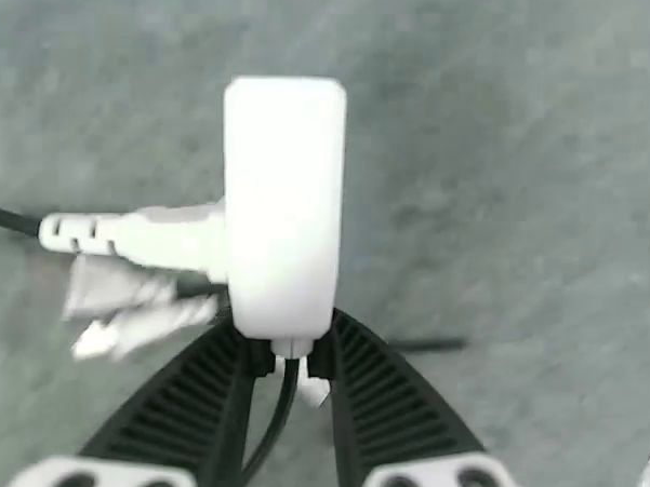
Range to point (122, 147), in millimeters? The camera is 213 mm from point (122, 147).
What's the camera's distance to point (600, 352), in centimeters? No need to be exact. About 27 cm.
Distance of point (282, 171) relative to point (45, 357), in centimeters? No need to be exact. Estimated: 17 cm.
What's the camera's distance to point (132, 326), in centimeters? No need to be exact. About 21 cm.
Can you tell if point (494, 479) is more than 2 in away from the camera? yes
